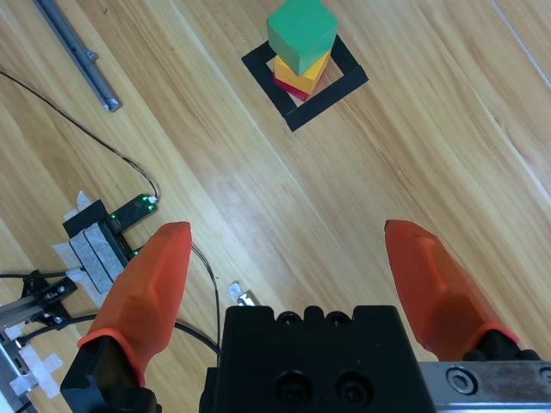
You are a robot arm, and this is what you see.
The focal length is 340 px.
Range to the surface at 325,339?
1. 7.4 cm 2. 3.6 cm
1. 7.4 cm
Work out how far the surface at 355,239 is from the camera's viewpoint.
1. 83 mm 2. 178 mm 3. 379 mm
3. 379 mm
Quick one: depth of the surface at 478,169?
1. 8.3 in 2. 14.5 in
2. 14.5 in
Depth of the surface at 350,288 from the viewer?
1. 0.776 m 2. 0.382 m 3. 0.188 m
2. 0.382 m
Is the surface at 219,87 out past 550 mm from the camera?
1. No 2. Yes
1. No
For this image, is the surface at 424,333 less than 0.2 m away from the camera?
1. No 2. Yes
2. Yes
